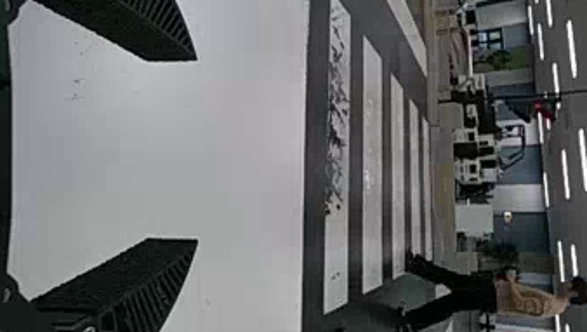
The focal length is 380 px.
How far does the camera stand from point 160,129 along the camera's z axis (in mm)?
385

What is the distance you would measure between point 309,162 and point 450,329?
6635 mm

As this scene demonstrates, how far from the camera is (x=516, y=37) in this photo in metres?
13.312

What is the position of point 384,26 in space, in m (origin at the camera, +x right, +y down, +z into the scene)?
(1.003, -1.531, 4.004)

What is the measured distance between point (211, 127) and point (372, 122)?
10.309ft

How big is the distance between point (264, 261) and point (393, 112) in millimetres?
3903

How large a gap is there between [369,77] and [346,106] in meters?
0.721

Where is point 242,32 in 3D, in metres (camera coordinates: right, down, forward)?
(-0.068, -0.180, 0.506)

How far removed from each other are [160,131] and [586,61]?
327.42 inches

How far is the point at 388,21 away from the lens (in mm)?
4175

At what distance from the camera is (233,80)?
0.487 meters

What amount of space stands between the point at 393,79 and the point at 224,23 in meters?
4.067

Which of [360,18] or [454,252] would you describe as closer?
[360,18]

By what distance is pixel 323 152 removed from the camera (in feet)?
8.206

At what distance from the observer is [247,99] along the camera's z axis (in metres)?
0.510

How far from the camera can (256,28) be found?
1.749 ft

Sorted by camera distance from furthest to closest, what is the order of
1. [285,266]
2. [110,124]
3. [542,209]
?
1. [542,209]
2. [285,266]
3. [110,124]

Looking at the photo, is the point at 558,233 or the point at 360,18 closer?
the point at 360,18

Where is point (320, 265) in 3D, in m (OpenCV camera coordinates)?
(0.173, 0.617, 2.384)

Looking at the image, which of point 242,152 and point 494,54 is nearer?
point 242,152

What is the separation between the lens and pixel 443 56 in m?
7.531

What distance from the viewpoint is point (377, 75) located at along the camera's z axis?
368.1 cm

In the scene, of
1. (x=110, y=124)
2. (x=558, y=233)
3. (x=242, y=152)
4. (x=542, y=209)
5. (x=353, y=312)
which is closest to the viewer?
(x=110, y=124)
